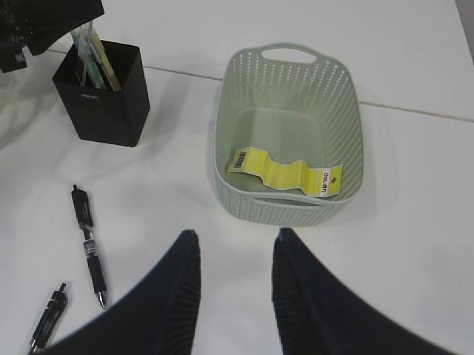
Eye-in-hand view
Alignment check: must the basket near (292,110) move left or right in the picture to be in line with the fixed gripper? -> left
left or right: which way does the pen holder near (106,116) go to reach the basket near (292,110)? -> right
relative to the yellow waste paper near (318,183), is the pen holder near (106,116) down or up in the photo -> up
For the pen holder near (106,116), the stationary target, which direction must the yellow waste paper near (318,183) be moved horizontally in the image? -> left
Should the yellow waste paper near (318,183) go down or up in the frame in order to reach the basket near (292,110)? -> up
